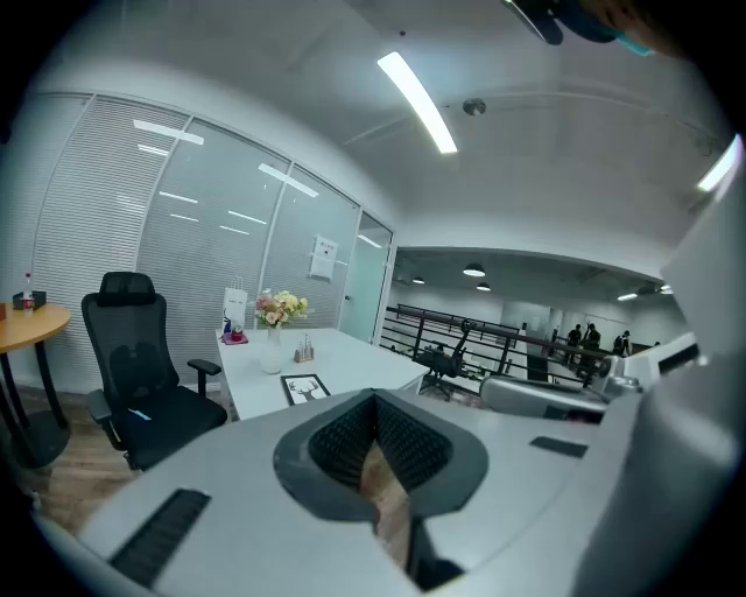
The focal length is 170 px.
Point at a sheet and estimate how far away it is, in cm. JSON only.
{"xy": [323, 254], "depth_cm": 201.8}
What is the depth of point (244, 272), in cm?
137.1
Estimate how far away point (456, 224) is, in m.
2.510
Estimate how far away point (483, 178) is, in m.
2.212
